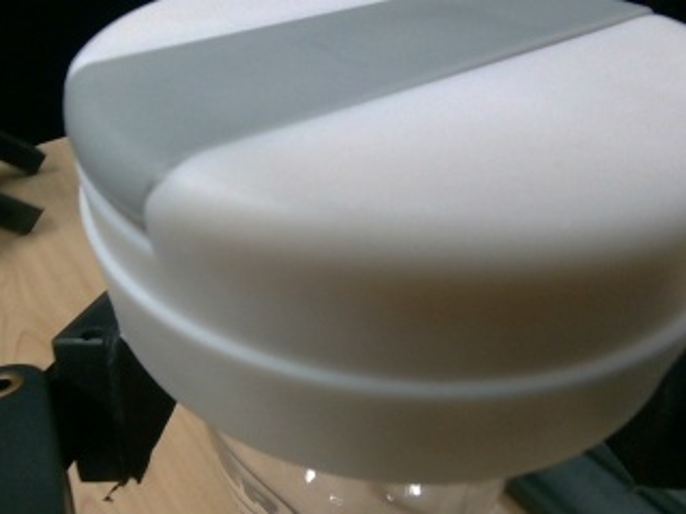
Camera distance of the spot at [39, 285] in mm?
285
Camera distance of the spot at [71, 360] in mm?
66
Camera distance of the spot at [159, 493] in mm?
192
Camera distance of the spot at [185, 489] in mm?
193
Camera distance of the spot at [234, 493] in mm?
191
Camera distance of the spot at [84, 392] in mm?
68
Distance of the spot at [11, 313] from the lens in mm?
267
